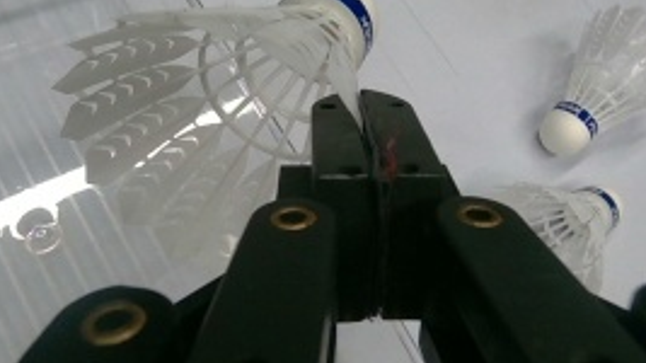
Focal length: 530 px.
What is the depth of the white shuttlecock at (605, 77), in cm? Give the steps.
Actual span ≈ 4.9 cm
Edges: (582, 37), (628, 114)
Span in the image = √((628 - 582)² + (114 - 37)²) = 90 px
Depth = focal length · actual span / span in the image = 530 · 4.9 / 90 = 28.9 cm
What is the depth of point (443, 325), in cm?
8.1
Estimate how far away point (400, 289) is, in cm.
8.8
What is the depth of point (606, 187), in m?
0.289
